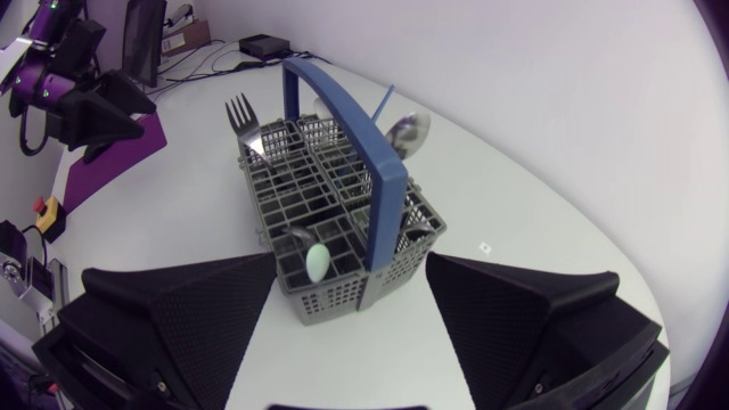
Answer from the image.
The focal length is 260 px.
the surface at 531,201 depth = 41.5 cm
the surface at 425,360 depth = 23.7 cm
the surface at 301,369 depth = 22.5 cm
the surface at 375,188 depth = 13.9 cm
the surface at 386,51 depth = 61.5 cm
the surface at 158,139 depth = 47.6 cm
